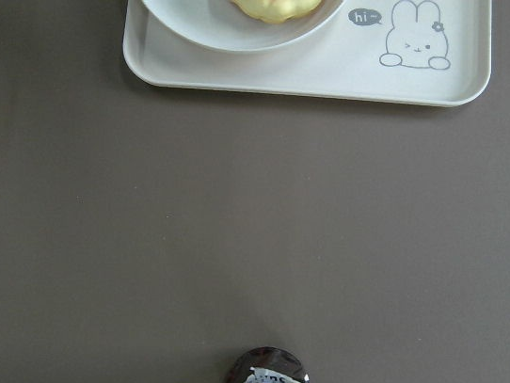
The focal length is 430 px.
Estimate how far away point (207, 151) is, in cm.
36.6
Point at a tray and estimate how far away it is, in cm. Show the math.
Position in the image: (358, 58)
Opposite edges: (123, 53), (490, 53)
Apparent size = 490 − 123 = 367 px
Physical size ≈ 31.1 cm
Distance from the camera = focal length × physical size ÷ apparent size = 430 × 31.1 ÷ 367 = 36.4 cm
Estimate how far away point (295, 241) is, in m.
0.356
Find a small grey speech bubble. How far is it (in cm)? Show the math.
Position in the image: (363, 16)
Opposite edges: (348, 17), (381, 17)
Apparent size = 381 − 348 = 33 px
Physical size ≈ 2.9 cm
Distance from the camera = focal length × physical size ÷ apparent size = 430 × 2.9 ÷ 33 = 37.8 cm
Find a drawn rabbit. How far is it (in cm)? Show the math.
Position in the image: (417, 41)
Opposite edges: (388, 32), (445, 35)
Apparent size = √((445 − 388)² + (35 − 32)²) = 57 px
Physical size ≈ 4.9 cm
Distance from the camera = focal length × physical size ÷ apparent size = 430 × 4.9 ÷ 57 = 37.0 cm
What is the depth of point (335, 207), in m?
0.359
